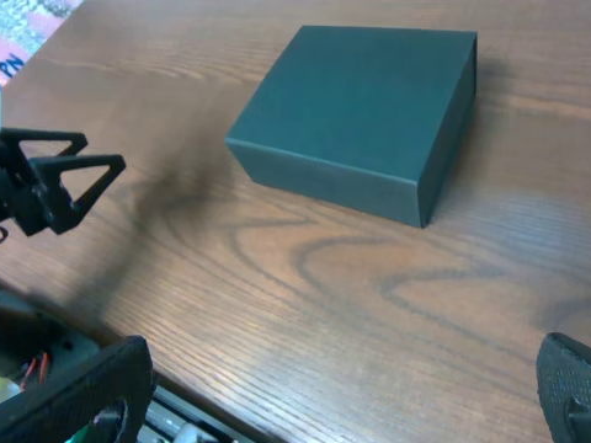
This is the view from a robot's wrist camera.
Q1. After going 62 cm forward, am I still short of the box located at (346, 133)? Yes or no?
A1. No.

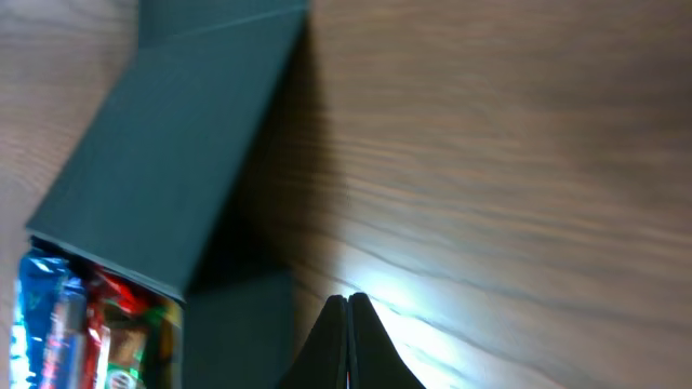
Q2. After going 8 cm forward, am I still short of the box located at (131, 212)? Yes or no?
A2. Yes.

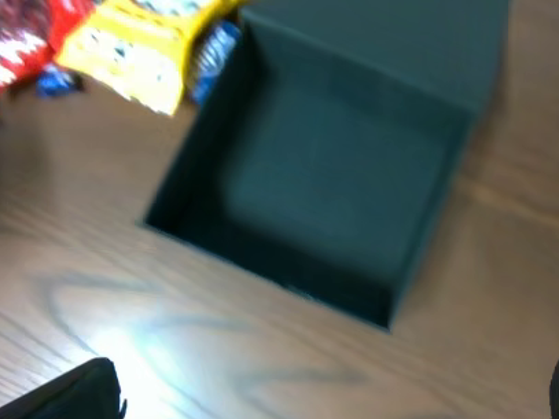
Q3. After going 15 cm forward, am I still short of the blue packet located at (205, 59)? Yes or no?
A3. Yes.

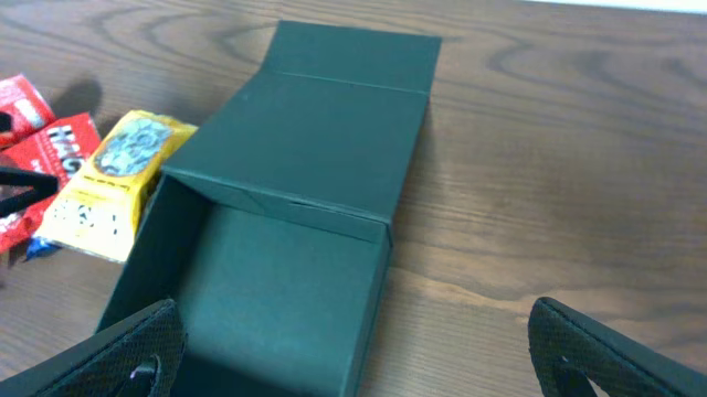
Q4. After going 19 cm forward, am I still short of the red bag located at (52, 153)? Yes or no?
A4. Yes.

